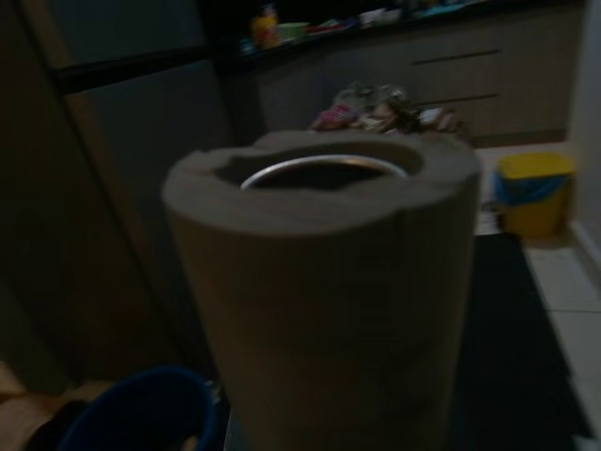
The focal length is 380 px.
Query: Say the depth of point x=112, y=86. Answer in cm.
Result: 72.5 cm
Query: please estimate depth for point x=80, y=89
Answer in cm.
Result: 67.6 cm
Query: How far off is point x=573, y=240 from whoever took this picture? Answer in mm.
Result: 1233 mm
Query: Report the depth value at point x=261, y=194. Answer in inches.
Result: 2.8 in
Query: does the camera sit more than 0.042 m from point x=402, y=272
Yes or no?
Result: yes
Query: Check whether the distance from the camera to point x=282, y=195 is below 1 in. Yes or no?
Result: no
